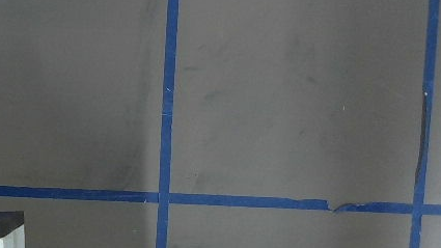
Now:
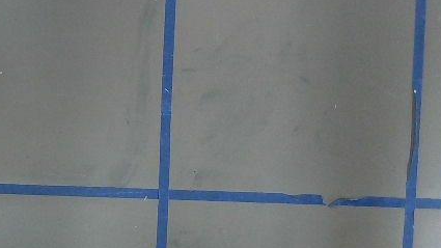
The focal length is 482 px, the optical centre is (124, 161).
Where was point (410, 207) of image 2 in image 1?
[417, 213]
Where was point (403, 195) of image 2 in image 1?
[410, 201]
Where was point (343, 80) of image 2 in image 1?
[352, 81]
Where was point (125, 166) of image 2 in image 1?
[123, 168]
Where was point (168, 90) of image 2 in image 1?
[170, 90]
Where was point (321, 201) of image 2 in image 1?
[326, 207]
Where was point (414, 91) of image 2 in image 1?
[425, 94]
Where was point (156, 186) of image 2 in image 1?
[156, 189]
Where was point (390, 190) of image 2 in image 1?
[398, 195]
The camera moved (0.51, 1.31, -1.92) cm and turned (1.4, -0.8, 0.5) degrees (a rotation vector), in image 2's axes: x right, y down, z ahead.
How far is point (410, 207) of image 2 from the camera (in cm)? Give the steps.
Match in image 1: (417, 213)
Lens distortion: small
Without the rotation = (417, 213) rotated by (-1.4, 0.8, -0.5) degrees = (428, 223)
Parallax in x = 428 - 410 = 18 px
Pixels from centre = 428 - 124 = 304 px
Depth = (focal length * move right - pixels from centre * move ahead) / parallax = (482 * 0.51 - 304 * (-1.92)) / 18 = (245.82 - (-583.68)) / 18 = 829.5 / 18 = 46.1 cm
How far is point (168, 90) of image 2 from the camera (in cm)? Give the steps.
Match in image 1: (170, 90)
Lens distortion: small
Without the rotation = (170, 90) rotated by (-1.4, 0.8, -0.5) degrees = (176, 101)
Parallax in y = 101 - 90 = 11 px
Pixels from centre = 101 - 161 = -60 px
Depth = (focal length * move down - pixels from centre * move ahead) / parallax = (482 * 1.31 - (-60) * (-1.92)) / 11 = (631.42 - 115.2) / 11 = 516.22 / 11 = 46.9 cm
